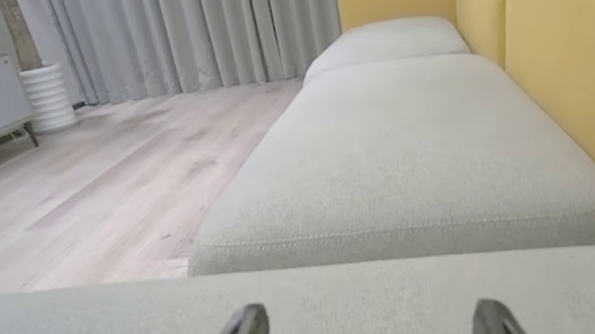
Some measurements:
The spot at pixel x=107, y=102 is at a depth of 4.03 m.
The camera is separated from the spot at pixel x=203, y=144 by 2.48 m.
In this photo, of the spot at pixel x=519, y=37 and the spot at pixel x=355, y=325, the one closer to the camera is the spot at pixel x=355, y=325.
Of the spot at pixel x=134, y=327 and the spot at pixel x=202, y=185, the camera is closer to the spot at pixel x=134, y=327.
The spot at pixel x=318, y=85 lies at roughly 1.36 m from the camera.
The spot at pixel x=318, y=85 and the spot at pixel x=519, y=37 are 0.51 m apart.
